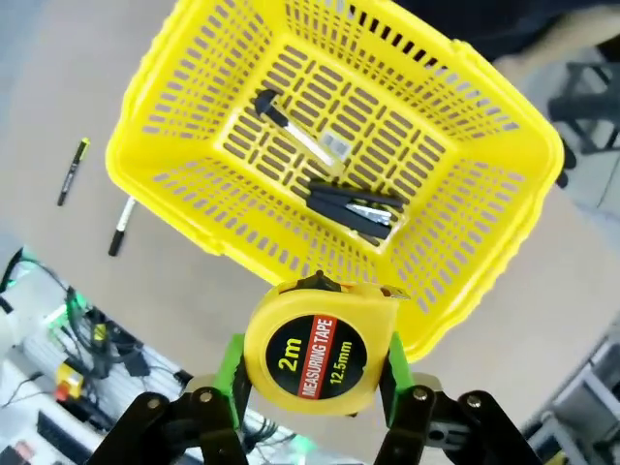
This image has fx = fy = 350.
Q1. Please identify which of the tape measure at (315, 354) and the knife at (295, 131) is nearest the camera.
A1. tape measure

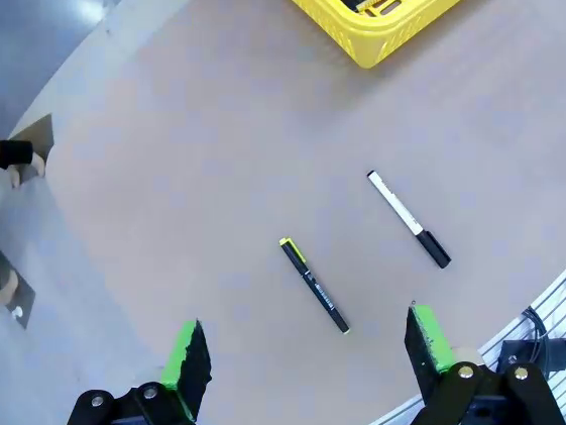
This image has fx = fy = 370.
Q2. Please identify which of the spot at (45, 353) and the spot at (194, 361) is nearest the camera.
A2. spot at (194, 361)

